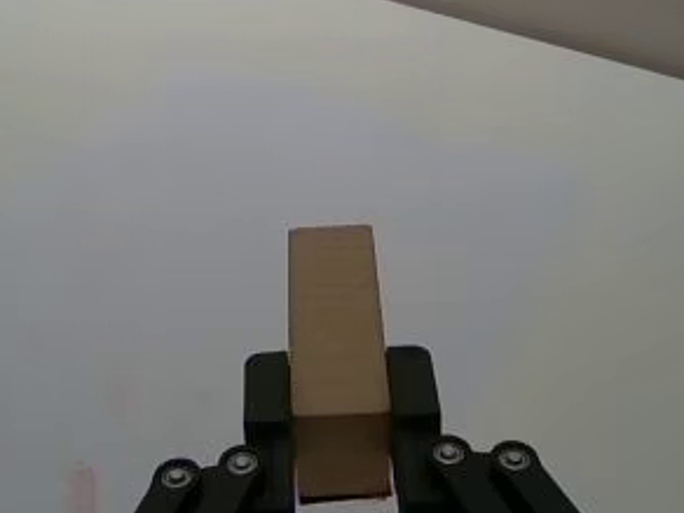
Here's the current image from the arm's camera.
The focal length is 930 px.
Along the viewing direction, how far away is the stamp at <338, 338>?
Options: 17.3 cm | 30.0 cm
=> 17.3 cm
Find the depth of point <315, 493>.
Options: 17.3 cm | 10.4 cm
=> 17.3 cm
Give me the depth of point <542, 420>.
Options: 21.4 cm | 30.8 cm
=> 30.8 cm
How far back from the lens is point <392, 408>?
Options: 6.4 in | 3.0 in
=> 6.4 in
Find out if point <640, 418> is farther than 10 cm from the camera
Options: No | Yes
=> Yes
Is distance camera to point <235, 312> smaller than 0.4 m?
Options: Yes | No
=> Yes
